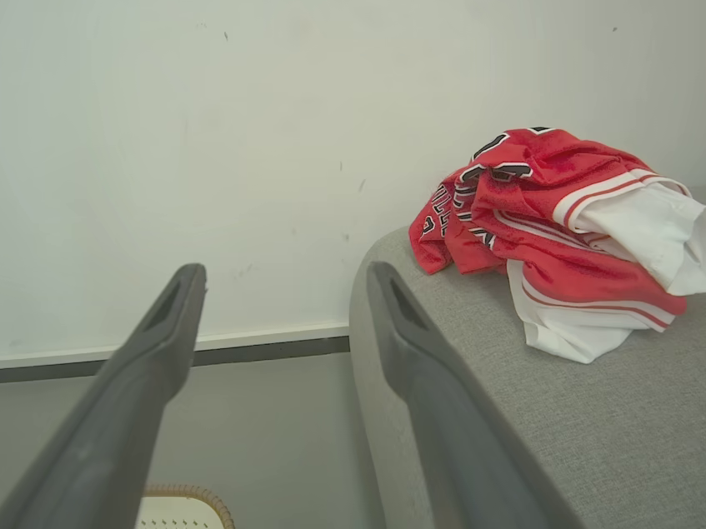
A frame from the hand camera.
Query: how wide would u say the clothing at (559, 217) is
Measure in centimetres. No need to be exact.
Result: 19
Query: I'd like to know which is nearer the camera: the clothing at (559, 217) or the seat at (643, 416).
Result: seat
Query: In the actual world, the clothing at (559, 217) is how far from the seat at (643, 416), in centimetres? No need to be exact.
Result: 15
